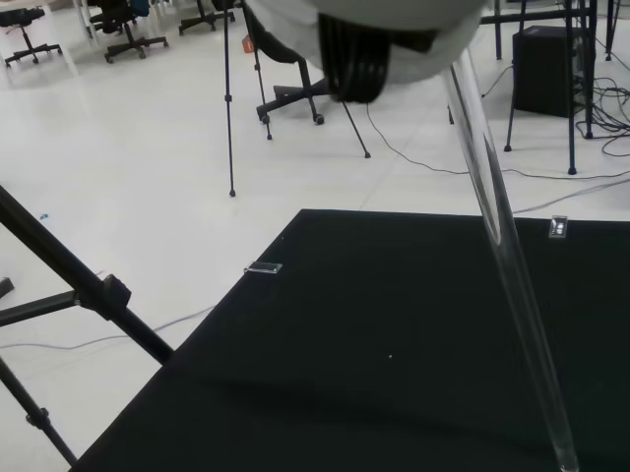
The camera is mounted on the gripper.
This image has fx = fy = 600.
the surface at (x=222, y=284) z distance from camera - 2.1 m
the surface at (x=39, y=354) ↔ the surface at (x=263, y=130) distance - 1.8 m
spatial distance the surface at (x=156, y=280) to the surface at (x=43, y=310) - 1.7 m
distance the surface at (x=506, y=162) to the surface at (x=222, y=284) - 1.3 m
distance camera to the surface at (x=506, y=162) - 2.5 m
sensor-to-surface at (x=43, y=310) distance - 0.6 m
